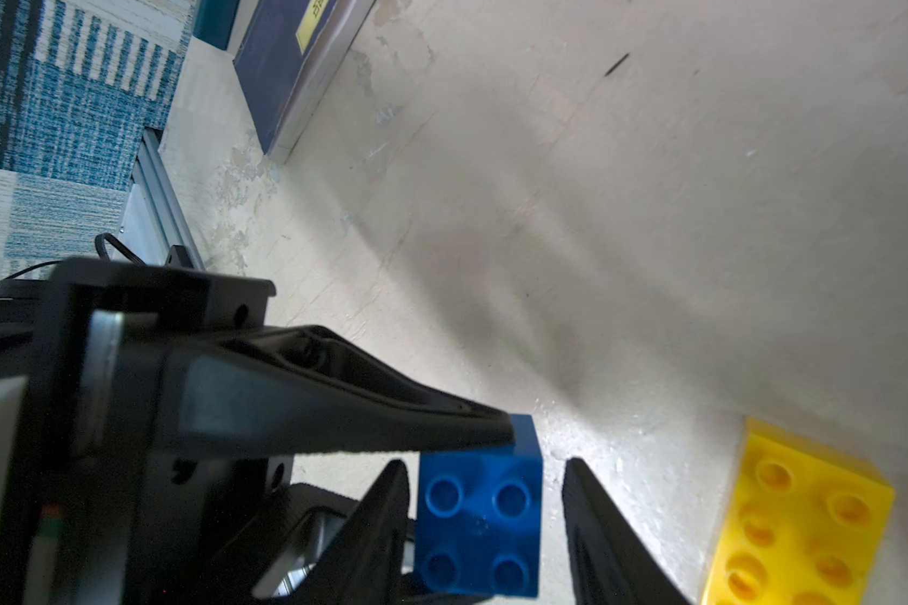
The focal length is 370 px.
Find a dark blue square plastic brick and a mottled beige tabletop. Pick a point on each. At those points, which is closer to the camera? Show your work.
Dark blue square plastic brick: pixel (477, 517), depth ≈ 9.2 cm
Mottled beige tabletop: pixel (646, 209), depth ≈ 14.6 cm
Compare the depths: 9.2 < 14.6
Answer: dark blue square plastic brick
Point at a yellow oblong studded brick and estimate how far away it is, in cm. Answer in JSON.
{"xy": [798, 517], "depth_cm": 10.5}
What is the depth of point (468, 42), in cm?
19.9
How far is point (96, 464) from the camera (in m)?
0.077
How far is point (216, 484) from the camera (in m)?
0.097
